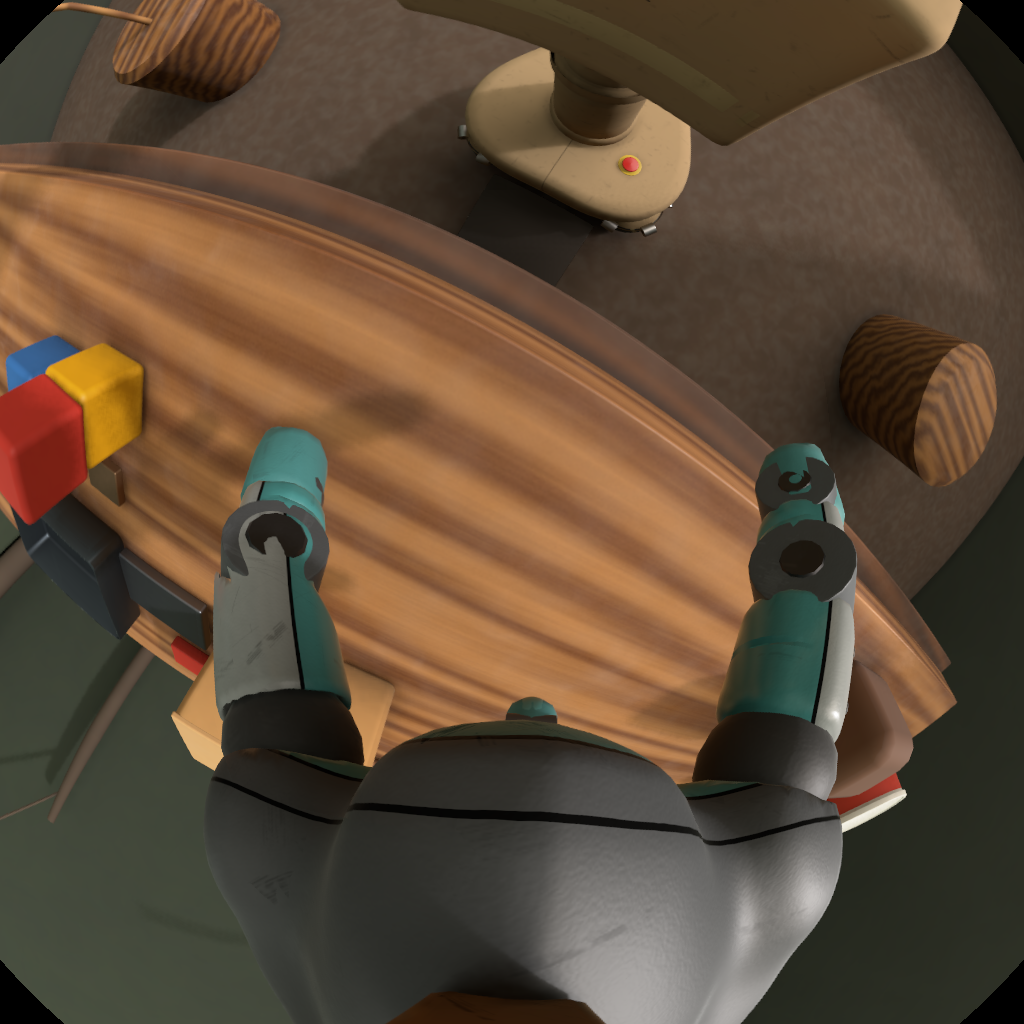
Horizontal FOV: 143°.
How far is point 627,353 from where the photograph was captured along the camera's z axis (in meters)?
0.248

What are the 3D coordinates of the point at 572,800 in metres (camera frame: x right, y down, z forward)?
(0.004, 0.021, 0.024)

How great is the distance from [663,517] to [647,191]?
77.4cm

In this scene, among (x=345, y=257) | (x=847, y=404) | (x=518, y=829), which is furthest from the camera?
(x=847, y=404)

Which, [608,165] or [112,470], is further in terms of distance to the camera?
[608,165]

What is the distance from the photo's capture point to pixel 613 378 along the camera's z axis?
0.252m

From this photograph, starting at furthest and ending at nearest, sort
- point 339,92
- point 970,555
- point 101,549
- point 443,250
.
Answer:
1. point 970,555
2. point 339,92
3. point 101,549
4. point 443,250

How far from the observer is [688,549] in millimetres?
231

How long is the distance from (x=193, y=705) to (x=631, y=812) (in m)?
0.335

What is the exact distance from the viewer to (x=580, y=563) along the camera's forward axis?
0.797ft

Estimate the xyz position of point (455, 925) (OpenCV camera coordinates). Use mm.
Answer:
(-4, 28, 17)

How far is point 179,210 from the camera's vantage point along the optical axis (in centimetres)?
13.3

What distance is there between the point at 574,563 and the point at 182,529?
1.019 ft

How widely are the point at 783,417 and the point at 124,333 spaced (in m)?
1.465

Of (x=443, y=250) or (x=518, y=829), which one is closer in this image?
(x=518, y=829)

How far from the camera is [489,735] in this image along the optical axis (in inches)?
1.24

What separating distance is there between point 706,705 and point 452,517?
0.979 ft

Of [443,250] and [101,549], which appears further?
[101,549]

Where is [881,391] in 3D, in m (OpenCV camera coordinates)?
(1.037, -0.338, 0.784)

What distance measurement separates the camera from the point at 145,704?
1408mm

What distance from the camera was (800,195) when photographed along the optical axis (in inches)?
27.70

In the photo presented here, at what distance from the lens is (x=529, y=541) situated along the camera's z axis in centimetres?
23.7

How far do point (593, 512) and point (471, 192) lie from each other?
104.1 centimetres
